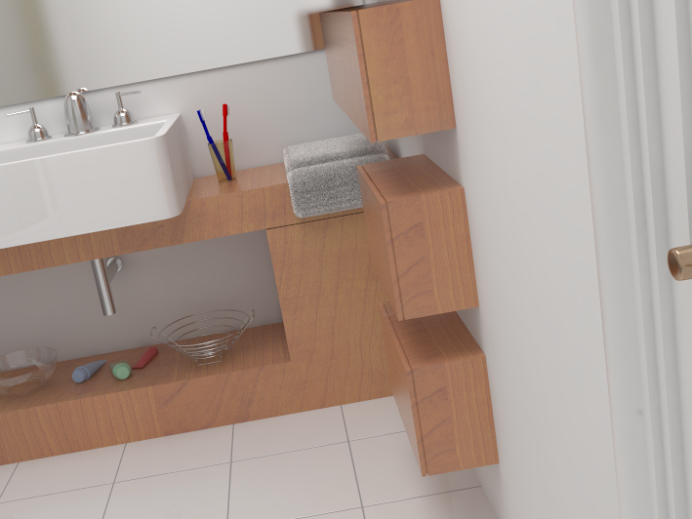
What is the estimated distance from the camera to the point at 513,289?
143 centimetres

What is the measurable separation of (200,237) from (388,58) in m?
1.06

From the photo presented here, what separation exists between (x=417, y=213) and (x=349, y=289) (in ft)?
2.98

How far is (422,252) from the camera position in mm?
1699

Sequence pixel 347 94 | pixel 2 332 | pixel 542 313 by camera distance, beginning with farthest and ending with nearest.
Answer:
pixel 2 332 > pixel 347 94 > pixel 542 313

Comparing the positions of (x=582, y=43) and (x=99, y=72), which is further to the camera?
(x=99, y=72)

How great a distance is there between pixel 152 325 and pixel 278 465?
0.79 m

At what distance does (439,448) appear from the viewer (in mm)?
1820

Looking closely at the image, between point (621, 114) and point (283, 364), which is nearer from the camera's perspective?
point (621, 114)

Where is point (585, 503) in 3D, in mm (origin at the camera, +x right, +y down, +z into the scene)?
(333, 341, 1246)

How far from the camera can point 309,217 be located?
2.49 metres

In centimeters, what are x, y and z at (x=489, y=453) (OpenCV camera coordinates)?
(30, 40, 183)

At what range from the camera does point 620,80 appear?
751 mm

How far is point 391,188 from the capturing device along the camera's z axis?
1764 millimetres

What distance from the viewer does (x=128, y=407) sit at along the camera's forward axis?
2596 millimetres

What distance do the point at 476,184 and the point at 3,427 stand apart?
1.75 meters

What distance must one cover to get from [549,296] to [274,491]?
125 centimetres

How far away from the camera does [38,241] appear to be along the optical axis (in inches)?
88.2

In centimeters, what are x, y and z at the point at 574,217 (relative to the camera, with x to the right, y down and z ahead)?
(27, -5, 105)

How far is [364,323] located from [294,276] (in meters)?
0.26

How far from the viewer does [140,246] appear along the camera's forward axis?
8.08 feet

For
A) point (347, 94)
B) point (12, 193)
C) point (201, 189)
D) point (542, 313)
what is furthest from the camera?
point (201, 189)

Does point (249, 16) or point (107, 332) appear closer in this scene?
point (249, 16)
